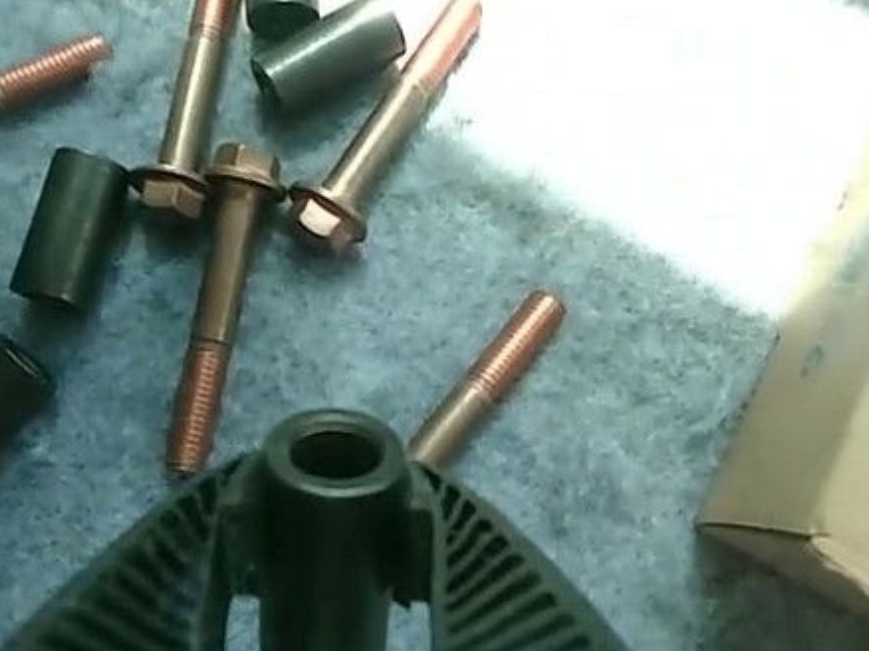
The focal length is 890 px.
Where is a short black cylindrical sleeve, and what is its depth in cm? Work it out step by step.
Location: (320, 576)
Opposite edges: (258, 550), (395, 550)
Size in the image = 395 − 258 = 137 px
Actual size ≈ 1.8 cm
Distance from the camera = focal length × actual size / size in the image = 890 × 1.8 / 137 = 11.7 cm
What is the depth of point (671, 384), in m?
0.207
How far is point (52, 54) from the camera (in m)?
0.212
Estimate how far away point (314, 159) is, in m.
0.216
